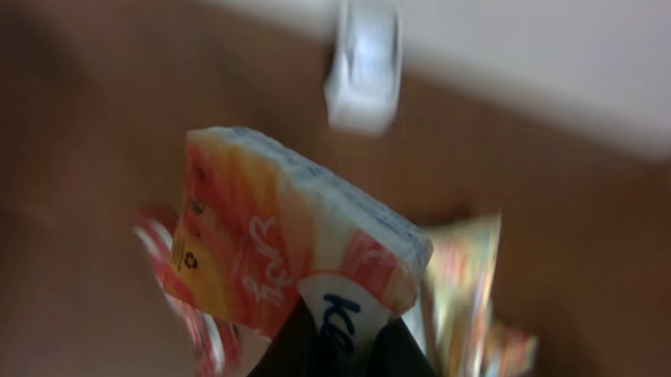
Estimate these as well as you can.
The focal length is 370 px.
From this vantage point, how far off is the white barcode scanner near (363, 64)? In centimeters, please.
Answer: It's roughly 49 cm from the lens.
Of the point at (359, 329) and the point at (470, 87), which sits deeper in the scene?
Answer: The point at (470, 87) is further.
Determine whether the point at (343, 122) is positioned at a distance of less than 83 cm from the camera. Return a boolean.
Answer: True
